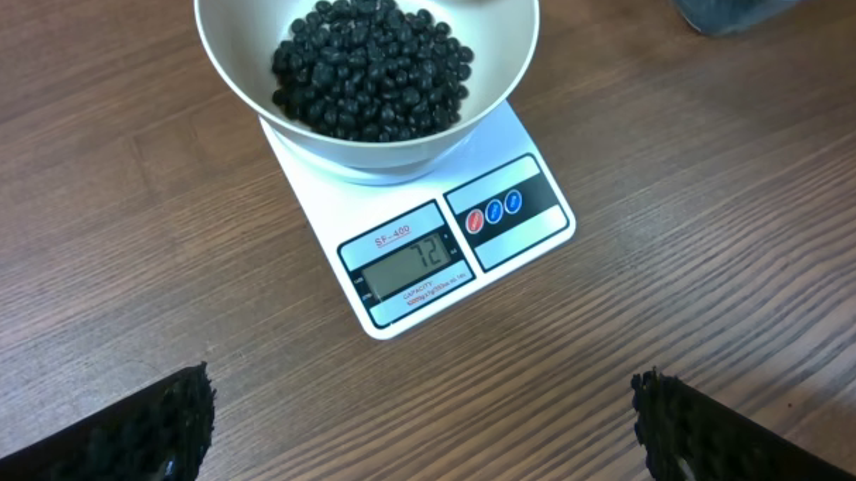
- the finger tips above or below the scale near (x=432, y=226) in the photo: below
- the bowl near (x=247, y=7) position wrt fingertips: left: 4 inches, up: 3 inches, forward: 8 inches
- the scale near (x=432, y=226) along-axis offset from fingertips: 7 inches
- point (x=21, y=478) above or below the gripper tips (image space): below
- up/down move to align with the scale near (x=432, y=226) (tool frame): down: 2 inches
